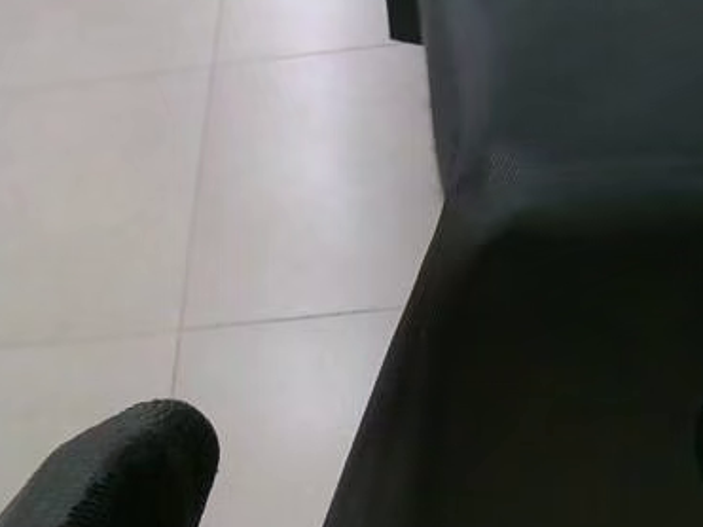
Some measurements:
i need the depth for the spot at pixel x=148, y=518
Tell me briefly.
Depth: 3.2 inches.
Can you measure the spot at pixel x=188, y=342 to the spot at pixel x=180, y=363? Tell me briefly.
The distance is about 1.2 inches.
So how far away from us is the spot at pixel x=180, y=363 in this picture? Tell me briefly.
Around 37.8 inches.
